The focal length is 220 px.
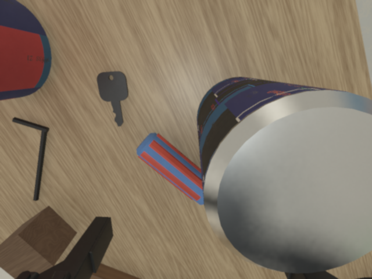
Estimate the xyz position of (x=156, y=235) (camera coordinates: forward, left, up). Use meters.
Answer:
(0.222, 0.031, -0.099)

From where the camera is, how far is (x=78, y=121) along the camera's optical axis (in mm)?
187

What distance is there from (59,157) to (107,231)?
10.8 cm

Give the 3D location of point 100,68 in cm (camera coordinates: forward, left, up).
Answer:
(17.3, 6.8, 5.7)

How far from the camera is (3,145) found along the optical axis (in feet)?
0.64

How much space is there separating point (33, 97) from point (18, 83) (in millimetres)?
40

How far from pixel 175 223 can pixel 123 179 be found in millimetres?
68

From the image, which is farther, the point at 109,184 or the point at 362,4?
the point at 362,4

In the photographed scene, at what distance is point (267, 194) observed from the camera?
6.5 cm

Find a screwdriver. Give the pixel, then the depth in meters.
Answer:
[172, 165], 0.171 meters

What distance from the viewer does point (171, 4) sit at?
0.16 metres

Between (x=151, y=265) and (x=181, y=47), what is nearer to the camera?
(x=181, y=47)

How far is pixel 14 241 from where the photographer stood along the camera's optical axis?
178 mm

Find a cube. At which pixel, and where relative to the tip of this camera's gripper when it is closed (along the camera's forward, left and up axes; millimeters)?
[36,244], offset (53, 131, -35)

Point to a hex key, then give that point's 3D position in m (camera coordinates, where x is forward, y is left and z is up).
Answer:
(41, 152), at (0.192, 0.129, -0.011)

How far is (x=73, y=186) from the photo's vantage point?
207 mm

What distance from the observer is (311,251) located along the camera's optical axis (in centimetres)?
7.2

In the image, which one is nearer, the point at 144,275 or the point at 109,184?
the point at 109,184

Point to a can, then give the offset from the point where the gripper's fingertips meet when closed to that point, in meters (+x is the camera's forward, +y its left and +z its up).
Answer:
(287, 173), offset (-0.068, -0.027, 0.045)

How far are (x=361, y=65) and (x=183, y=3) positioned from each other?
0.14 m

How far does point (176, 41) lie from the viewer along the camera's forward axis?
16.5cm
